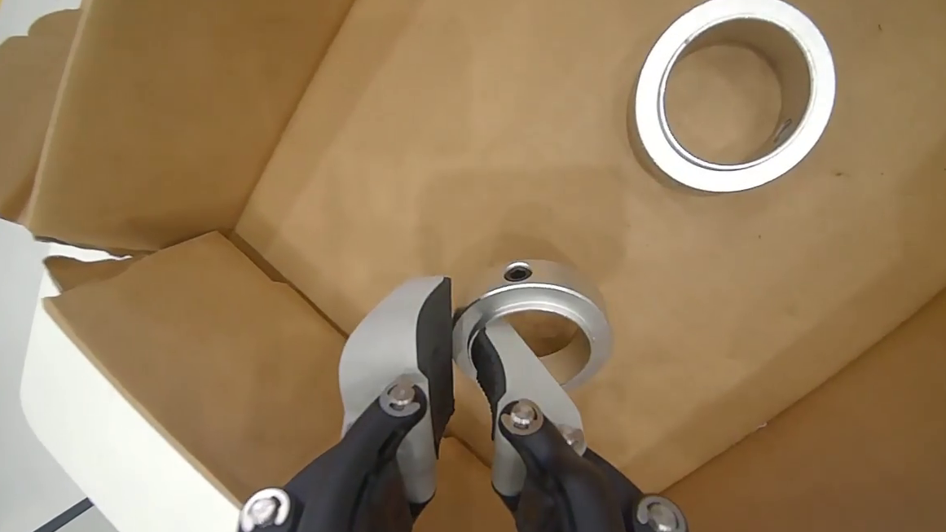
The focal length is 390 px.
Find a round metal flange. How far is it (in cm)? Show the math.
Pixel: (762, 23)
Endpoints: (644, 63), (827, 124)
Span in pixels = sqrt((827 - 644)^2 + (124 - 63)^2) = 193 px
Real span ≈ 4.9 cm
Distance from the camera = focal length * real span / span in pixels = 390 * 4.9 / 193 = 9.9 cm
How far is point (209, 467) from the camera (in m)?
0.110
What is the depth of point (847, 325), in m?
0.112
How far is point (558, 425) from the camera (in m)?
0.089
